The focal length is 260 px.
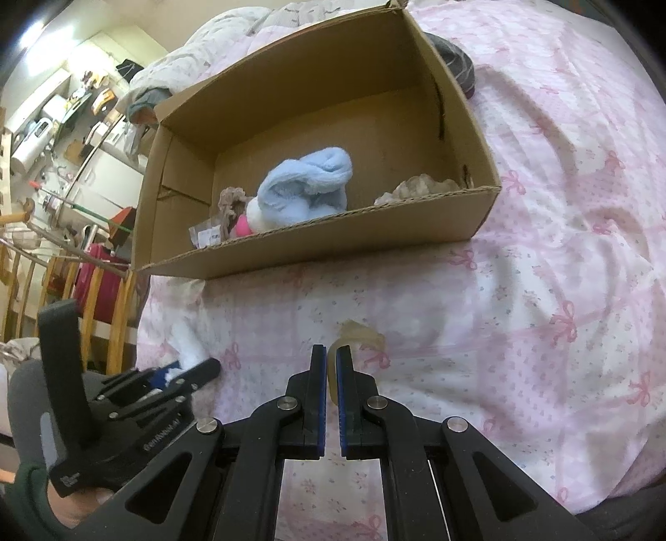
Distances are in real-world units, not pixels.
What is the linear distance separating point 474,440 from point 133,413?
0.187 m

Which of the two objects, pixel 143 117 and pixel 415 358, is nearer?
pixel 415 358

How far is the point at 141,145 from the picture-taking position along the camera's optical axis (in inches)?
25.85

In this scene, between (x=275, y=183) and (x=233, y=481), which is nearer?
(x=233, y=481)

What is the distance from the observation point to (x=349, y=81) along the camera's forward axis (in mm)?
195

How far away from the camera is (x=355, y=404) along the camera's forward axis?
79 millimetres

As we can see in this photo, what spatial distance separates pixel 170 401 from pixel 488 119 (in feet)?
1.221

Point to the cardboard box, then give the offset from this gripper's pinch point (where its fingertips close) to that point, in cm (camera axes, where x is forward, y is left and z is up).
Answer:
[291, 249], offset (3.5, 2.6, 6.2)

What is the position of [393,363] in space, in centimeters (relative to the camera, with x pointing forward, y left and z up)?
(15.6, -4.0, -4.8)

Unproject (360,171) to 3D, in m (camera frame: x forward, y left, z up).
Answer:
(0.213, -0.026, 0.105)

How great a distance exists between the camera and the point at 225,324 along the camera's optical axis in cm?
22.9

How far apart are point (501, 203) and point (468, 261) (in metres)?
0.062

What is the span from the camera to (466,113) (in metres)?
0.092

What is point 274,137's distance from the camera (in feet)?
0.847

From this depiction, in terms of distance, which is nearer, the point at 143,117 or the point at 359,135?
the point at 359,135

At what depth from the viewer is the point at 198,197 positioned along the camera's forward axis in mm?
271

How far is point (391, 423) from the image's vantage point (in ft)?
0.221

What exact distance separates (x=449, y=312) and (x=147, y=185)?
0.970ft

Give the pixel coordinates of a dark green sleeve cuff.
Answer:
(25,495)
